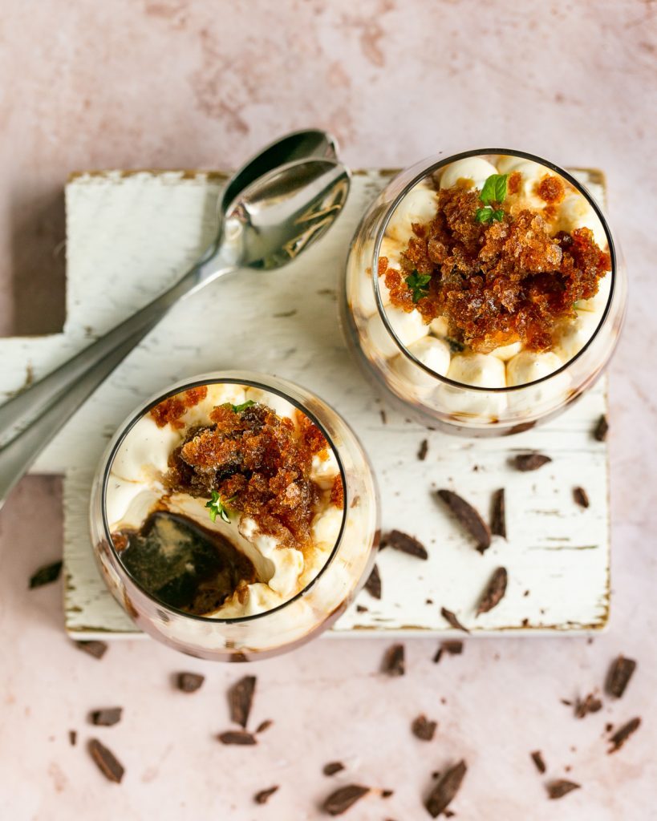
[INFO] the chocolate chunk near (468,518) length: 25 mm.
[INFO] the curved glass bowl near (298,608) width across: 87 mm.
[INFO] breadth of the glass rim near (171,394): 76 mm.
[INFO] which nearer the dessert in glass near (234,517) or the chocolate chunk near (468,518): The dessert in glass.
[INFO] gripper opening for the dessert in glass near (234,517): 87 mm.
